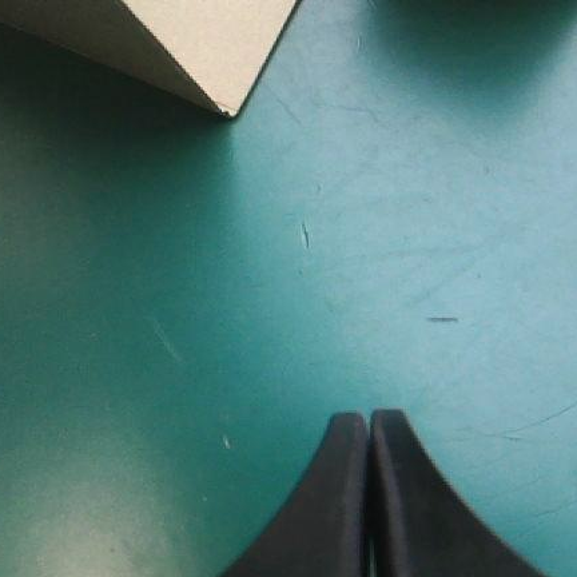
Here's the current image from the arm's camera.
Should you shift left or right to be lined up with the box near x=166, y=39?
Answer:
left
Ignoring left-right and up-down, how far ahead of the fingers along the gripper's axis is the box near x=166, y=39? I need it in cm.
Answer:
7.7 cm
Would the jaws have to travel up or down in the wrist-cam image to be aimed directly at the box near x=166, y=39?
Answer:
up
